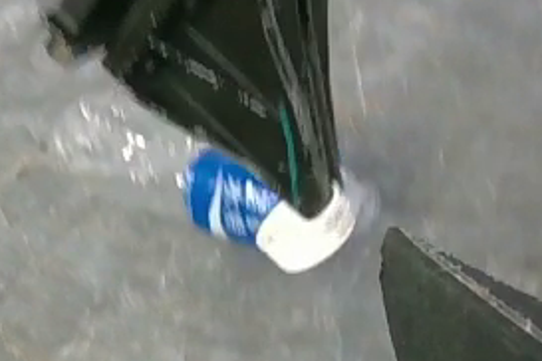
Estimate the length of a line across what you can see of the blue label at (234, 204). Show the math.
Physical size ~ 4.9 cm
Endpoints: (185, 175), (261, 221)
Size in the image = sqrt((261 - 185)**2 + (221 - 175)**2) = 89 px
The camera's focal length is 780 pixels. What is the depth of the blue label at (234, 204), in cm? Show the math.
Depth = focal length * physical size / size in the image = 780 * 4.9 / 89 = 42.9 cm
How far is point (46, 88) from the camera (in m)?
0.62
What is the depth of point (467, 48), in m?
0.47
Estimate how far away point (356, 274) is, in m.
0.42
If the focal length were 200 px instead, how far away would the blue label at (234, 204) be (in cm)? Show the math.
Depth = focal length * physical size / size in the image = 200 * 4.9 / 89 = 11.0 cm
